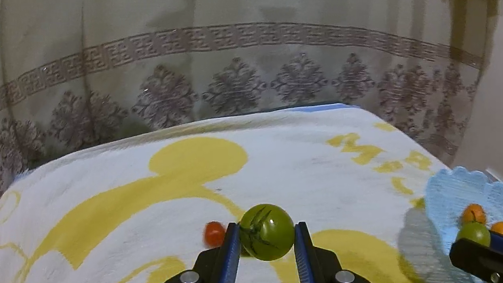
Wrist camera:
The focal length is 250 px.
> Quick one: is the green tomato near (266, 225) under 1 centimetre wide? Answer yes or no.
no
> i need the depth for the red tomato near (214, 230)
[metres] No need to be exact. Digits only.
0.24
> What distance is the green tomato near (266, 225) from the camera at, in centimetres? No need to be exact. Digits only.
12
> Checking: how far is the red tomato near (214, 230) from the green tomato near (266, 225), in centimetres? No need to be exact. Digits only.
14
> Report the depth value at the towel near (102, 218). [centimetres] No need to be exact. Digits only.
26
